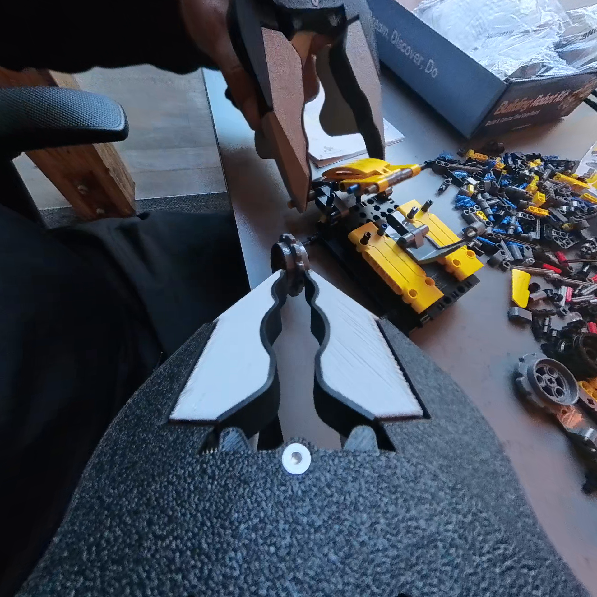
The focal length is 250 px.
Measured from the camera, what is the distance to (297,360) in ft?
0.546

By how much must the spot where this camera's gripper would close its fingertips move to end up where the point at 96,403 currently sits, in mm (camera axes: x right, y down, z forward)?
(-137, 86, 18)

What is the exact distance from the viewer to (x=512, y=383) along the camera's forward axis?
177mm

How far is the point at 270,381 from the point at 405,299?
122 mm

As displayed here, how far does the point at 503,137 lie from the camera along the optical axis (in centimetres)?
32.4

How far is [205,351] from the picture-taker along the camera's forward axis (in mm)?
82

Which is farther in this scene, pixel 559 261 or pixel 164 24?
pixel 559 261

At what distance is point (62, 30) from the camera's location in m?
0.207

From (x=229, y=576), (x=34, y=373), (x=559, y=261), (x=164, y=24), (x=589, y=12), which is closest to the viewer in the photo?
(x=229, y=576)

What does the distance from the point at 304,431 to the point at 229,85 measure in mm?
241

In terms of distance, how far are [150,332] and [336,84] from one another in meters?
0.267

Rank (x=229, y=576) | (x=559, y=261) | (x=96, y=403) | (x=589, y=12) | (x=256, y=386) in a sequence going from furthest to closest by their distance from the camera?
(x=589, y=12)
(x=559, y=261)
(x=96, y=403)
(x=256, y=386)
(x=229, y=576)

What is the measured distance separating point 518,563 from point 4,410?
0.669ft

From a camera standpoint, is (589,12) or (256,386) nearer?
(256,386)

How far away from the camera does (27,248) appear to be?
18.1 cm

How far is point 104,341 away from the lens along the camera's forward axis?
0.640 ft

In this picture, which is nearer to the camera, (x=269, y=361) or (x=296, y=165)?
(x=269, y=361)

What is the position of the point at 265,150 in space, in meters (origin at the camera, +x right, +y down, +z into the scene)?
(-0.025, -0.115, 0.194)

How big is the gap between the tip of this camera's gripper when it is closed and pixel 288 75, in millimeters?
124

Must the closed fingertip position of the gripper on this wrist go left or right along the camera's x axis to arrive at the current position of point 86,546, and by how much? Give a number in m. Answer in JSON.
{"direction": "left", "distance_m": 0.036}

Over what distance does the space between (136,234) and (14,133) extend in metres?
0.144

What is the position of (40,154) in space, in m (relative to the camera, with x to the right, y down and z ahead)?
(-0.760, -0.424, 0.739)

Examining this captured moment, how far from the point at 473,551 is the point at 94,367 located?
222 mm

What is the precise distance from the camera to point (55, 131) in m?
0.265

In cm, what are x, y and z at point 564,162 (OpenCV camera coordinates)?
(31.0, -15.8, 29.1)

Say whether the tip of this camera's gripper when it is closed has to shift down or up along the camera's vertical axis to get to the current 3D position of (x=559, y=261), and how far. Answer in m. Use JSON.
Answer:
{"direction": "up", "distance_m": 0.021}

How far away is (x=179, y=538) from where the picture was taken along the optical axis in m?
0.041
